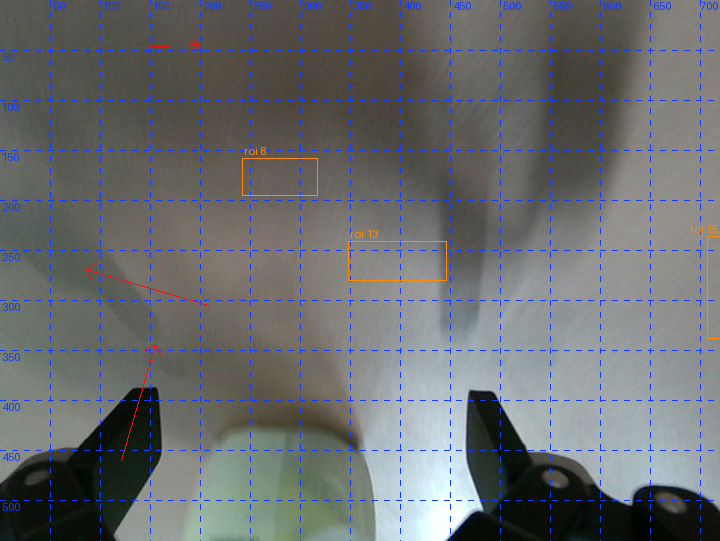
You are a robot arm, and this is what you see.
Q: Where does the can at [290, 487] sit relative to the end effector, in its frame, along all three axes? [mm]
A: To get to the can at [290, 487]: 10 millimetres left, 35 millimetres down and 21 millimetres forward.
